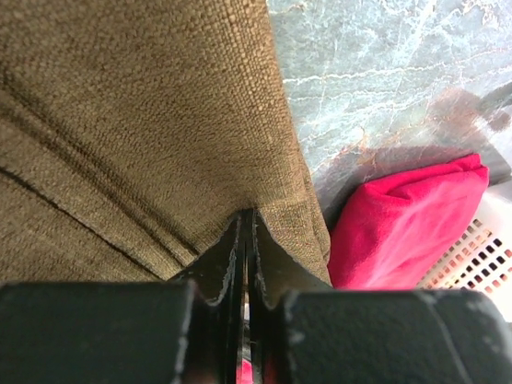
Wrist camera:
[request] What is the remaining forward travel for the fingers to reach the white basket at [491, 261]? Use centimeters.
[reply] 8.5 centimeters.
[request] Left or right of the claw is the red cloth at [401, 219]?
[reply] Right.
[request] How far should the hand move laterally to line up with the white basket at [491, 261]? Use centimeters.
[reply] Right: 25.2 centimeters.
[request] Approach-axis distance from fingertips to the red cloth at [401, 219], please. Use centimeters.
[reply] 3.3 centimeters.
